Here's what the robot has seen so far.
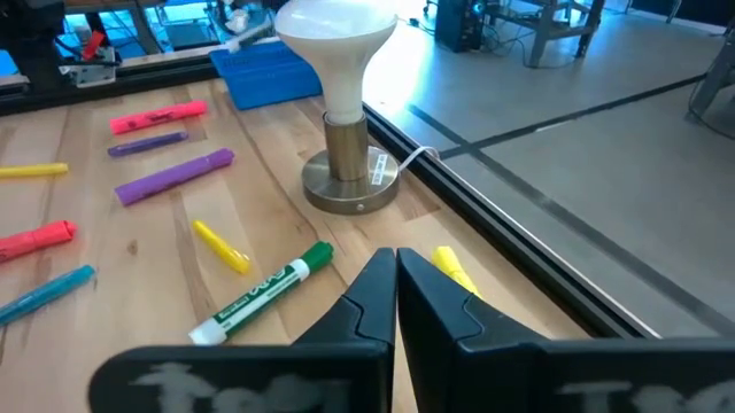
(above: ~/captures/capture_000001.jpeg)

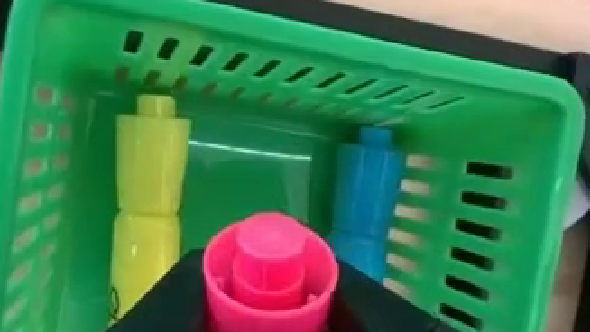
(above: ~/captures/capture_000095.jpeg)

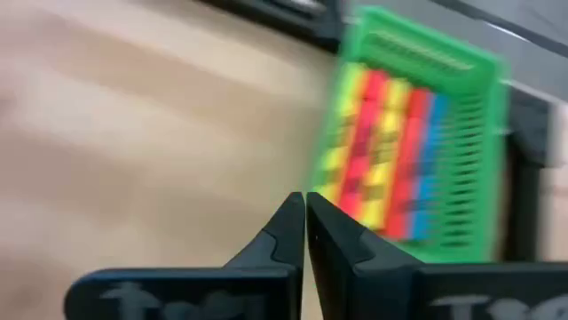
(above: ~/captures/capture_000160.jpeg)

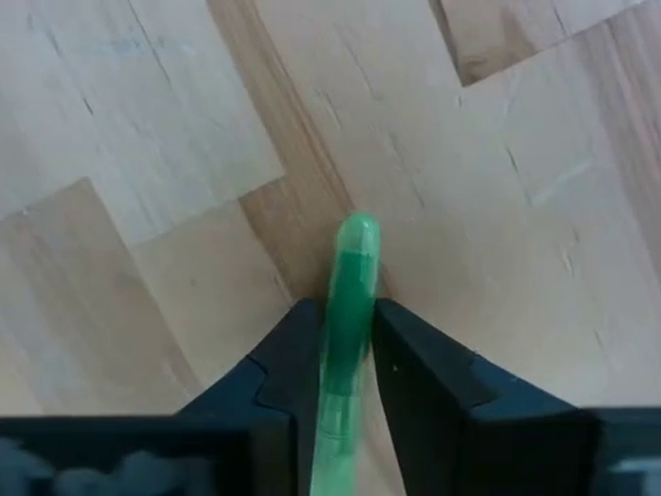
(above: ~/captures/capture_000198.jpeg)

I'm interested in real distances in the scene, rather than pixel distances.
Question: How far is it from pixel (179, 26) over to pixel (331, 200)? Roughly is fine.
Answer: 5 cm

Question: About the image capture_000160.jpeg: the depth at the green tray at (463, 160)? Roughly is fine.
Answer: 21 cm

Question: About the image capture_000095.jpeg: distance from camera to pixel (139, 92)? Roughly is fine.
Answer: 15 cm

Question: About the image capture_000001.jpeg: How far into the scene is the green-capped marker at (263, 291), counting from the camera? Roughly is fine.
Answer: 27 cm

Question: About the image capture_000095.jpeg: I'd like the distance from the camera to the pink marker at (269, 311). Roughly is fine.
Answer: 8 cm

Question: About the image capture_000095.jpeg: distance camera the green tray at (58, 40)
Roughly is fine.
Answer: 11 cm

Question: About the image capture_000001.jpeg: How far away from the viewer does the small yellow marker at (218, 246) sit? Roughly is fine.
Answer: 31 cm

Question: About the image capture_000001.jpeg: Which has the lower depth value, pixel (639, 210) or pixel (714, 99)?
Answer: pixel (639, 210)

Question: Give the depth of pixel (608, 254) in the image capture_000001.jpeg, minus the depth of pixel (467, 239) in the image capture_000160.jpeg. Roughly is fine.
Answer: 129 cm

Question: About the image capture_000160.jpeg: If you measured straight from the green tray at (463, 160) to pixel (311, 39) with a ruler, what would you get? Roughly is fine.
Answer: 15 cm

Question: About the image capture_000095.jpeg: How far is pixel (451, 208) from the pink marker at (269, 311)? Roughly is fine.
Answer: 8 cm

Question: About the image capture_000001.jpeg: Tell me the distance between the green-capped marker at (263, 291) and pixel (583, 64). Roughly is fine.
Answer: 363 cm

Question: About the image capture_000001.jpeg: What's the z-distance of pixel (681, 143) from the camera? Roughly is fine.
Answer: 212 cm

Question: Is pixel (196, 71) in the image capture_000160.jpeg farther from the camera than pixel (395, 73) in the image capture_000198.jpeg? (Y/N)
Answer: Y

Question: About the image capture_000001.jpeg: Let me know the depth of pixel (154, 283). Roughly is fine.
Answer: 29 cm

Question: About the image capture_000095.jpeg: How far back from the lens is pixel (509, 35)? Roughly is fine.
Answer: 19 cm

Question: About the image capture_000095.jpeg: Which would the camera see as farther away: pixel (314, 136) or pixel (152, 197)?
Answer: pixel (314, 136)

